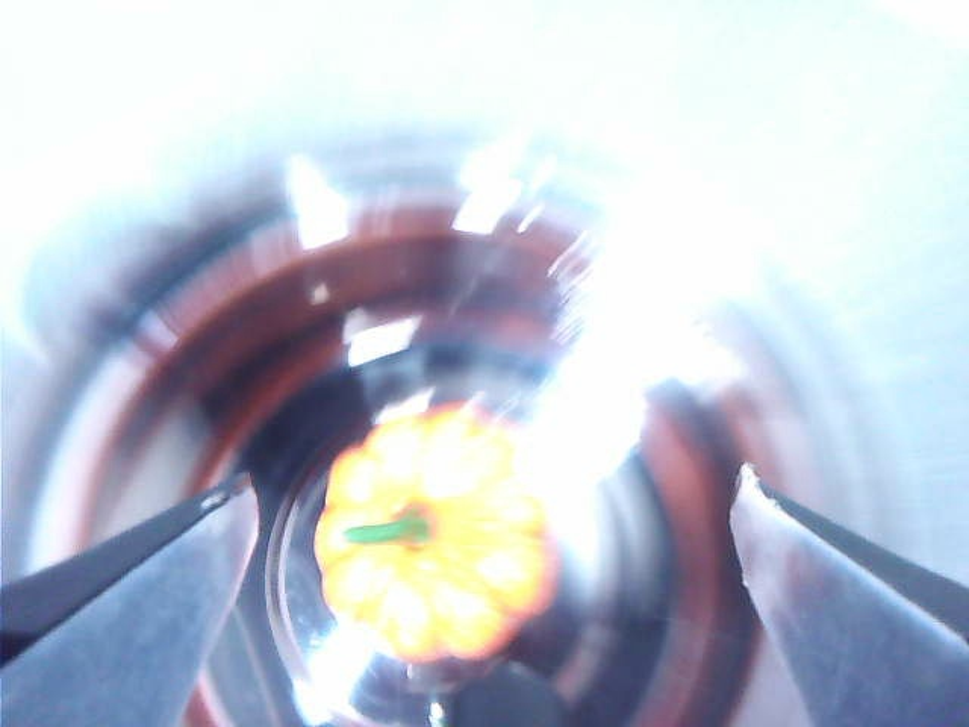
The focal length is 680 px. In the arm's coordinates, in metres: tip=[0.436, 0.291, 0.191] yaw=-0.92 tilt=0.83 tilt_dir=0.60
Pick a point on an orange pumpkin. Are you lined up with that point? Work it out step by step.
Orange pumpkin: at (430, 530)
Where the gripper would land if lowered straight down: (477, 562)
Offset right in the image ≈ -0.015 m
Offset up in the image ≈ 0.009 m
Image right, in the arm's axes = (cos(yaw), sin(yaw)) = (cos(-0.92), sin(-0.92)) = (0.606, -0.796)
Image up, in the arm's axes = (-sin(yaw), cos(yaw)) = (0.796, 0.606)
Move = offset right × image right + offset up × image up = -0.015 × (0.606, -0.796) + 0.009 × (0.796, 0.606) = (-0.002, 0.017) m
New position = tip + move = (0.436, 0.291) + (-0.002, 0.017) = (0.434, 0.308) m
Distance to move = √((-0.002)² + 0.017²) = 0.017 m
Lined up (within 0.02 m)? 0.017 < 0.02, so yes
